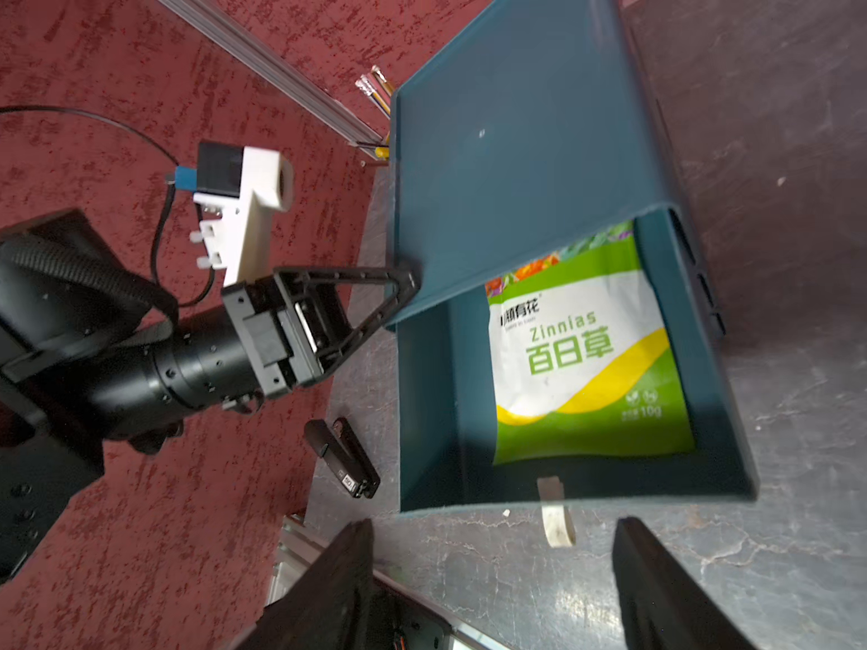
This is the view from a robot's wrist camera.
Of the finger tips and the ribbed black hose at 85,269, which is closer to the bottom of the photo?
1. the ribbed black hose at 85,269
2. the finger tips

2.

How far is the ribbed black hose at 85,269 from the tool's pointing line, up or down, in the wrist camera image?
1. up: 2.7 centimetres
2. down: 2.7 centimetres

1.

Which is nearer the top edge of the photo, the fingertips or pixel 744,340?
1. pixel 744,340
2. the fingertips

1.

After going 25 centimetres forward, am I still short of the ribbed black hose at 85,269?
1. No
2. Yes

1.

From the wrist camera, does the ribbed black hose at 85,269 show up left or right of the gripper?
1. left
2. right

1.

